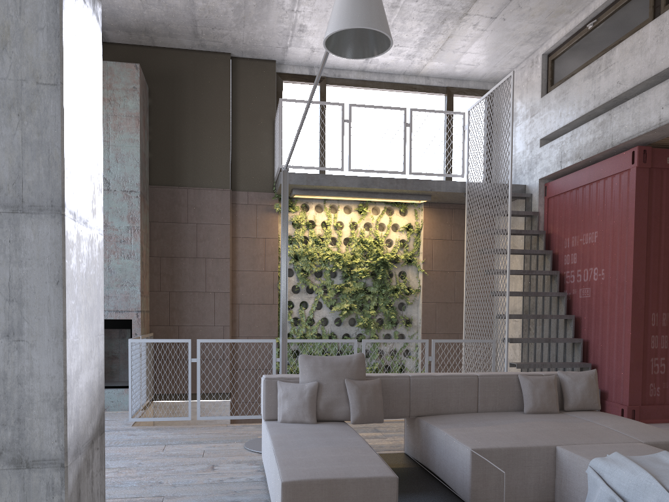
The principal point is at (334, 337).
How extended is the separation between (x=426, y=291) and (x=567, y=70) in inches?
142

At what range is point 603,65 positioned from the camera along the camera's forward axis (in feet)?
22.1

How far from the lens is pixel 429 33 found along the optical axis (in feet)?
25.5

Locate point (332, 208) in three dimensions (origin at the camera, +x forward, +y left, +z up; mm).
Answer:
(9216, 26, 2067)

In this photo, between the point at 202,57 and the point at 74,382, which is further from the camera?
the point at 202,57

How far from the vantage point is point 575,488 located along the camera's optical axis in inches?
145

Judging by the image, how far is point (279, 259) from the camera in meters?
8.91

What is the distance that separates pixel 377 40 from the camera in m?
3.60

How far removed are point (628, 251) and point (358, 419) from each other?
13.2 ft

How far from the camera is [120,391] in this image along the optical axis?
7.57 m

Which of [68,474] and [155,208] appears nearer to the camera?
[68,474]

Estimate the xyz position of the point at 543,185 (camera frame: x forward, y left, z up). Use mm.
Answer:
(8181, -2990, 2170)

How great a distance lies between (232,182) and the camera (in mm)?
8620

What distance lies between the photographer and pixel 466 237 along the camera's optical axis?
27.0 feet

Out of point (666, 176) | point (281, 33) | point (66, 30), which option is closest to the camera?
point (66, 30)

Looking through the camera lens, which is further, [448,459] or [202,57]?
[202,57]

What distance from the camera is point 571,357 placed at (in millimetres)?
7339

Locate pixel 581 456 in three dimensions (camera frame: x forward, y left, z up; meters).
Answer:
(3.62, -1.56, -0.75)

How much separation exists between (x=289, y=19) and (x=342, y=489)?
6.60 m

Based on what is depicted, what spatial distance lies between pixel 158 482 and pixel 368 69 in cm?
721

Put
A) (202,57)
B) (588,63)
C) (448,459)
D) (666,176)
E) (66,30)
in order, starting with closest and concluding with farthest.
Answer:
(66,30) < (448,459) < (666,176) < (588,63) < (202,57)

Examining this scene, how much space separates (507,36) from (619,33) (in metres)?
1.65

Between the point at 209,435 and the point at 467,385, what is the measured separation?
2.84m
